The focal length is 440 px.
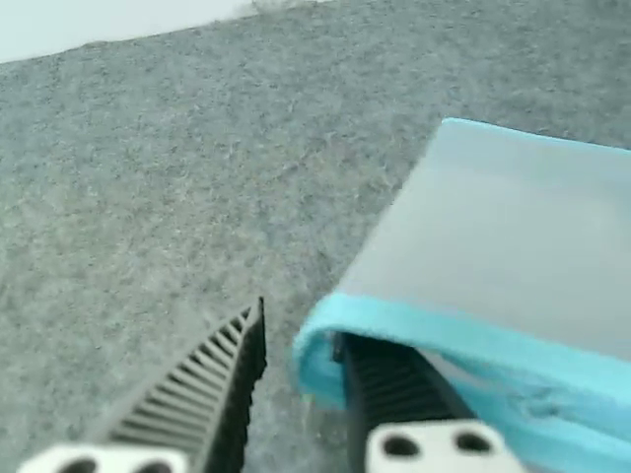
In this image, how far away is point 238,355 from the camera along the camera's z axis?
0.335ft

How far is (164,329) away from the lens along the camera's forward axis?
225mm

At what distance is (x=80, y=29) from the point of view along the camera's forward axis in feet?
1.243

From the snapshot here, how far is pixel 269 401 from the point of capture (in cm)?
20.2

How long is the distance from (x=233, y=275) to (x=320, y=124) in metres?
0.124

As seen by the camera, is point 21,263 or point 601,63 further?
point 601,63

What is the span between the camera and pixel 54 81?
35.6 cm

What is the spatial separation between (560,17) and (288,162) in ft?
0.806

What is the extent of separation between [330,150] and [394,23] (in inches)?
5.87

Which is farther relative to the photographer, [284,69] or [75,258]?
[284,69]

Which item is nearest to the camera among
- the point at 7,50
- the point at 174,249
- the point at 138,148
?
the point at 174,249

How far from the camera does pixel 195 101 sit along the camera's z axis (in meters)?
0.327

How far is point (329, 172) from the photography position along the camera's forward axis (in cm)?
27.4

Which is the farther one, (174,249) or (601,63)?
(601,63)

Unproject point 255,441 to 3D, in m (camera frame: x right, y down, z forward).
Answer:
(-0.025, 0.088, 0.193)

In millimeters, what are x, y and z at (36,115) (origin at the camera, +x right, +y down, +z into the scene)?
(-206, -92, 332)

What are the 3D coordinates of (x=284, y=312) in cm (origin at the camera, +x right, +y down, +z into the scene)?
(-1.5, 3.7, 22.5)

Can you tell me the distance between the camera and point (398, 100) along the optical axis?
1.003ft

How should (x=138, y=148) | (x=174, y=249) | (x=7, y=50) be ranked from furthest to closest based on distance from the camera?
(x=7, y=50) > (x=138, y=148) > (x=174, y=249)

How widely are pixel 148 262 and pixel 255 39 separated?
216 millimetres

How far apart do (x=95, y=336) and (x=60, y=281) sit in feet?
0.145

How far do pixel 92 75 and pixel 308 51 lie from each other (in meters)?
0.173

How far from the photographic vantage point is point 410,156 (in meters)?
0.275
